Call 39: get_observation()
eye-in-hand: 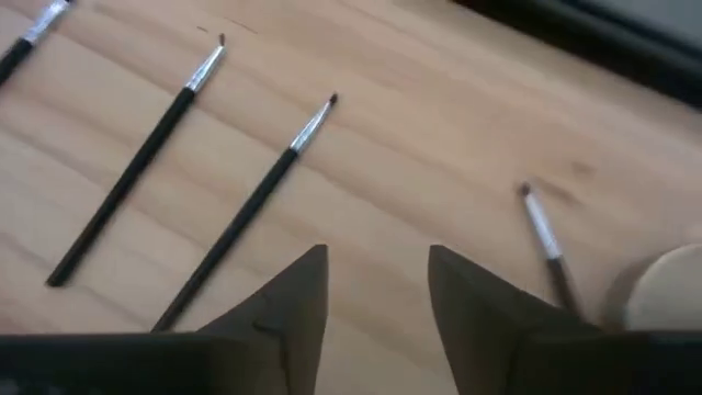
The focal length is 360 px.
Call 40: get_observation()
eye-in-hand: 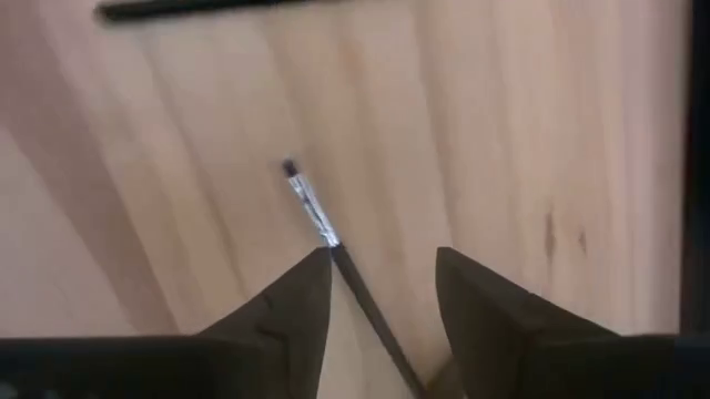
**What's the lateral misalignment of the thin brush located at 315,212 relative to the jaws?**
1.0 inches to the left

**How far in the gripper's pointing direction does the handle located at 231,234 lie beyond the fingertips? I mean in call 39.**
1.7 inches

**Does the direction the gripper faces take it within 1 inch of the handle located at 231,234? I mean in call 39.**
No

